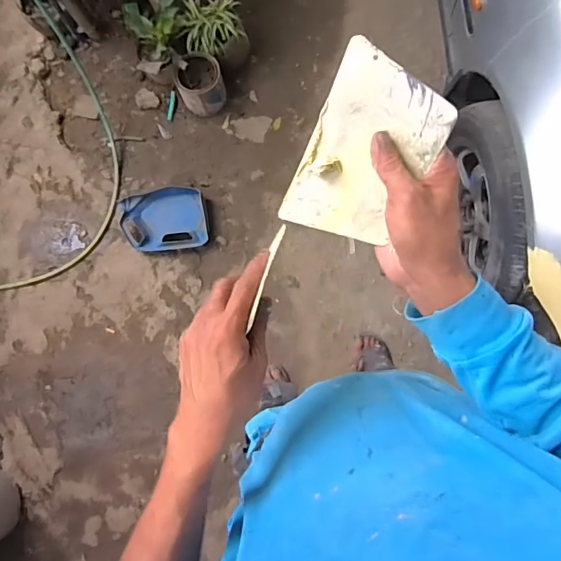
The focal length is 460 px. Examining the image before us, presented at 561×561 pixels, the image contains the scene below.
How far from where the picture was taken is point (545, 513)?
27.1 centimetres

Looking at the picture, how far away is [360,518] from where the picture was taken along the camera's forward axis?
30.7cm

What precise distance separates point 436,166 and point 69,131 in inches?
66.40

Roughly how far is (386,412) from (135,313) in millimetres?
1321

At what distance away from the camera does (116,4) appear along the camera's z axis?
1589 millimetres

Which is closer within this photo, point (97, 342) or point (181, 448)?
point (181, 448)

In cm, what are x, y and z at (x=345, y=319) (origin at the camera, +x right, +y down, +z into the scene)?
(22.0, 13.3, 155.5)

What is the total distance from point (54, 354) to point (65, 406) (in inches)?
7.39

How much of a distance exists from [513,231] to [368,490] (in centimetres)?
87.2

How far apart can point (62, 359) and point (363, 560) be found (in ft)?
5.127

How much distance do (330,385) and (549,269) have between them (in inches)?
23.96

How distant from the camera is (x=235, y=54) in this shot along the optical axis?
1568mm

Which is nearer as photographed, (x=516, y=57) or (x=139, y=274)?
(x=516, y=57)

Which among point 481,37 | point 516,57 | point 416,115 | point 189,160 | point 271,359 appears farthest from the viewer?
point 189,160

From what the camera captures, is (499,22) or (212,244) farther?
(212,244)

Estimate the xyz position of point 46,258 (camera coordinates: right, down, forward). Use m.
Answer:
(-0.844, -0.078, 1.642)

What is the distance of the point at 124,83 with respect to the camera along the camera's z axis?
1706mm

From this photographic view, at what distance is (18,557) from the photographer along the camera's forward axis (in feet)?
5.176

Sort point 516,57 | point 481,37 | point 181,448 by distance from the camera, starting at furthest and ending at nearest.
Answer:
point 481,37
point 516,57
point 181,448

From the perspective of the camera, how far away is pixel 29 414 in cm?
158.0

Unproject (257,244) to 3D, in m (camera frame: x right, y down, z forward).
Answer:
(-0.082, -0.124, 1.585)

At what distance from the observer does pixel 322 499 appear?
340 mm

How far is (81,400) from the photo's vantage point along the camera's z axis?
63.69 inches
